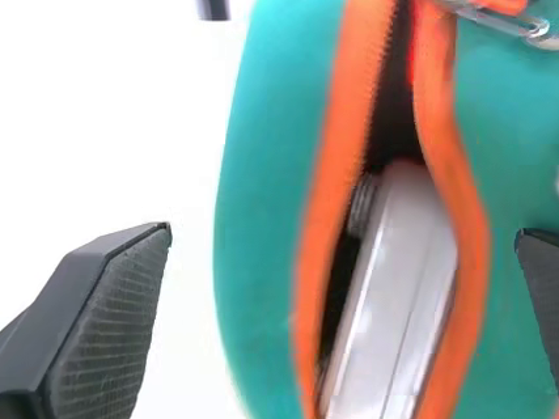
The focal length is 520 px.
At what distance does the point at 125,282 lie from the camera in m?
0.08

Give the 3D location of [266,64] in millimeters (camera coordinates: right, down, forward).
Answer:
(-2, -26, 94)

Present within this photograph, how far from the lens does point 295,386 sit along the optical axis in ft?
0.36

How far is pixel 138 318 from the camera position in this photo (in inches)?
3.33

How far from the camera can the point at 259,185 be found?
0.10 m

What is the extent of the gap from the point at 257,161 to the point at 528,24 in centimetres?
5.2

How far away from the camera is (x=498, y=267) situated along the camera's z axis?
92 millimetres

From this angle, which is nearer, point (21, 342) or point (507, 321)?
point (21, 342)

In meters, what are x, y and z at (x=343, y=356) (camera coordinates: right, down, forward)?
(0.014, 0.031, 0.109)

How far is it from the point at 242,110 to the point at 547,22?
0.05 m

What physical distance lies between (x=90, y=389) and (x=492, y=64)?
78 millimetres

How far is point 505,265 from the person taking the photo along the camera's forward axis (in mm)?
92

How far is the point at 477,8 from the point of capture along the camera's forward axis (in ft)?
0.27

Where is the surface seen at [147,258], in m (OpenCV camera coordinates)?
(-0.023, 0.008, 0.090)

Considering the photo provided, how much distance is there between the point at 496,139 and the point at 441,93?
1.2 cm

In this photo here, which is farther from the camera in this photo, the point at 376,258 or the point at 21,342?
the point at 376,258

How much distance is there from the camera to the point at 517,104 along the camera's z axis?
0.275 feet

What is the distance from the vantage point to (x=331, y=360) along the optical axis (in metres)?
0.11

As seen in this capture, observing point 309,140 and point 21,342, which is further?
point 309,140
